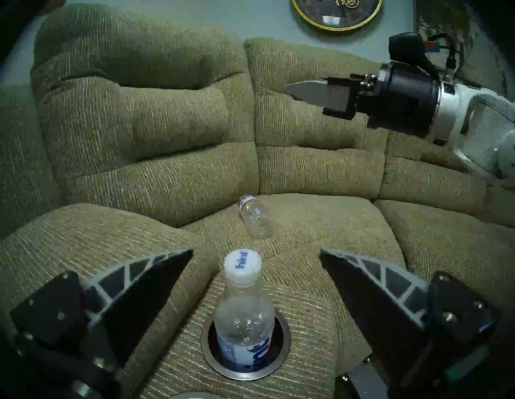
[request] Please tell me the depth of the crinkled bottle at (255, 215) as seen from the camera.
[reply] About 55.7 cm
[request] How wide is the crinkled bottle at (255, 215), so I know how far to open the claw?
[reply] About 7.7 cm
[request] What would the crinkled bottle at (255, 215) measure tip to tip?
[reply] About 13.7 cm
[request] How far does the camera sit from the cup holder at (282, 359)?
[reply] About 19.8 cm
